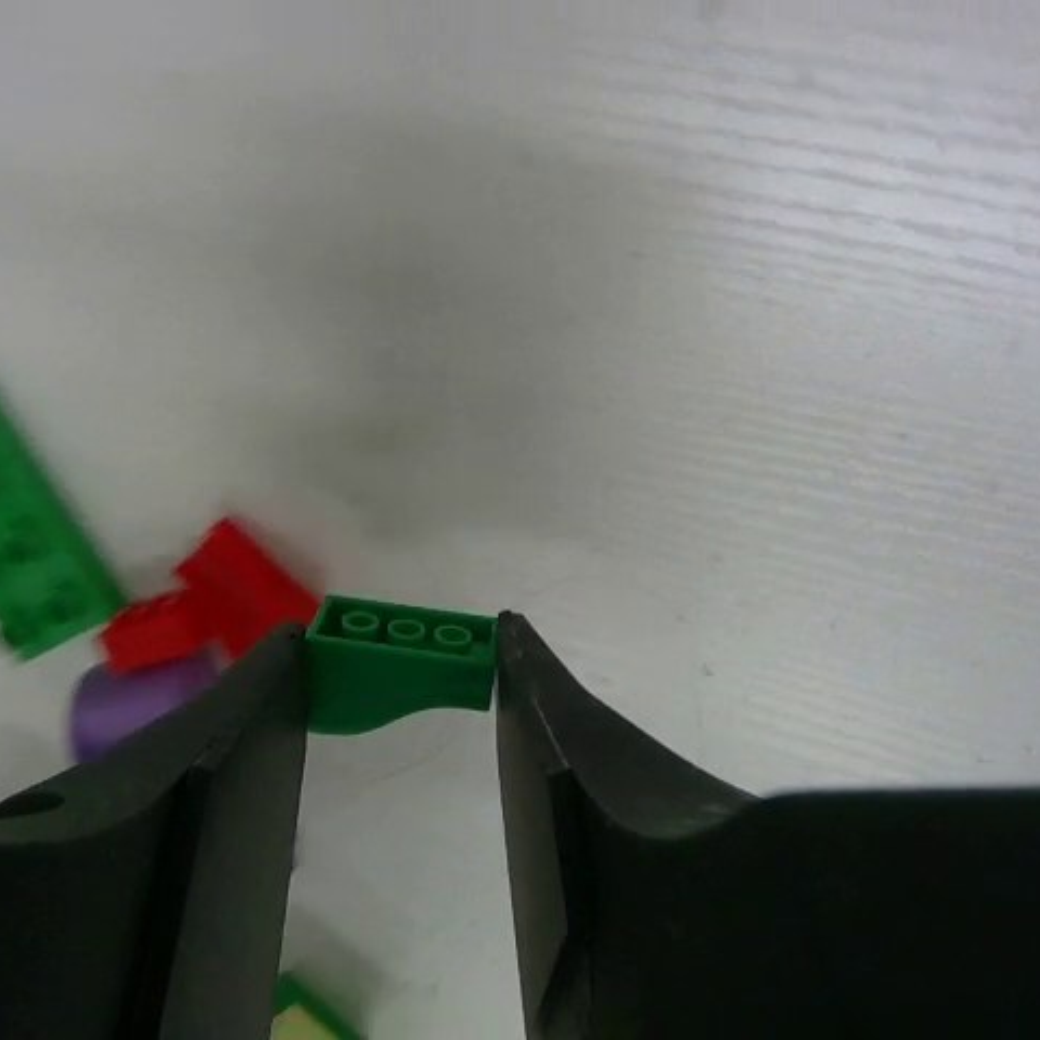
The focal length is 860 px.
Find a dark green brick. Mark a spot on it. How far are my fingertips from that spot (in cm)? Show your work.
Where the fingertips would meet: at (403, 636), depth ≈ 14.9 cm
Dark green brick: at (397, 657), depth ≈ 13.6 cm
Forward = object depth - fingertip depth = 13.6 - 14.9 = -1.3 cm
Right of the fingertips ≈ 0.0 cm
Down from the fingertips ≈ 0.2 cm
Distance = √(forward² + right² + down²) = √((-1.3)² + 0.0² + 0.2²) = 1.3 cm
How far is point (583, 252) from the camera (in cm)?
15.8
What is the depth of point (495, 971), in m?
0.216
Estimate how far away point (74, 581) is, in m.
0.195
